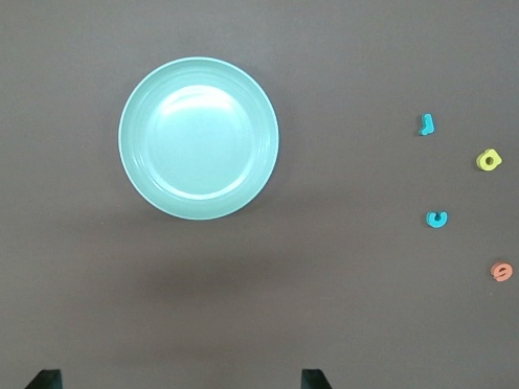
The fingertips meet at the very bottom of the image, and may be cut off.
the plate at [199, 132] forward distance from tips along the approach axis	0.364 meters
